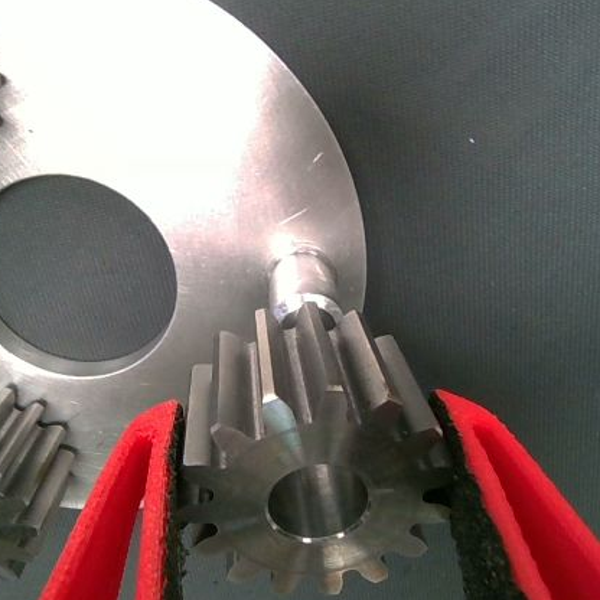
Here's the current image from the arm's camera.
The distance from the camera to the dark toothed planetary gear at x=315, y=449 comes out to 8 cm.
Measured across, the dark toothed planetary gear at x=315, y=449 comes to 4 cm.
